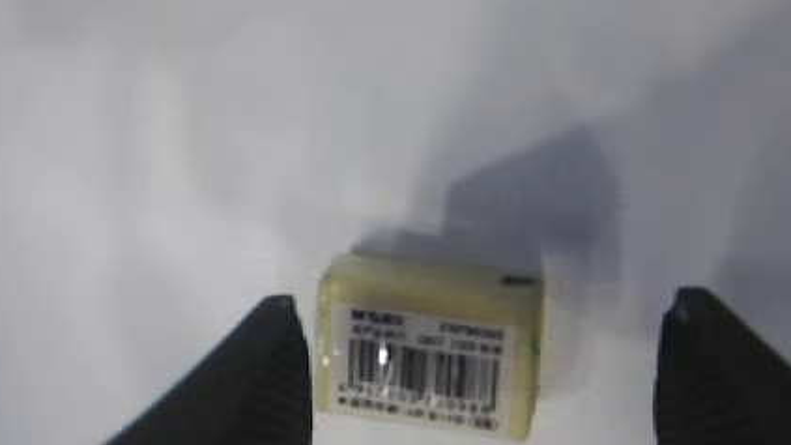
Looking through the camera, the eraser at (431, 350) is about 131 mm away.
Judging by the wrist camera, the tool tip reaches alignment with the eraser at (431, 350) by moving down.
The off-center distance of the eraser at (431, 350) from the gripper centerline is 6 mm to the left.
